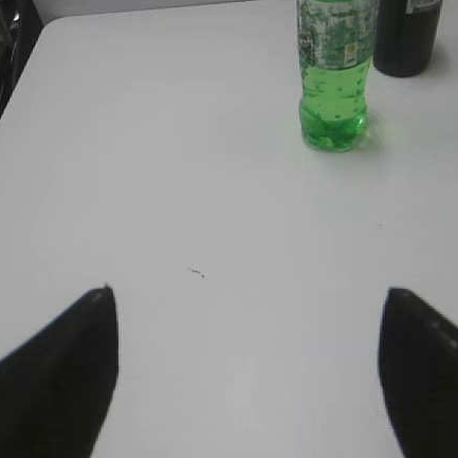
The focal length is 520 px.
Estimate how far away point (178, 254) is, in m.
0.419
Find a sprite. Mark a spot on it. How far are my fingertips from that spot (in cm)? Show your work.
Where the fingertips would meet: pixel (246, 329), depth ≈ 12.0 cm
Sprite: pixel (339, 51), depth ≈ 38.5 cm
Forward = object depth - fingertip depth = 38.5 - 12.0 = 26.5 cm
Right of the fingertips ≈ 7.3 cm
Down from the fingertips ≈ -13.4 cm
Total distance = √(forward² + right² + down²) = √(26.5² + 7.3² + (-13.4)²) = 30.6 cm
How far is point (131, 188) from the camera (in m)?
0.469
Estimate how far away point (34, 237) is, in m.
0.440
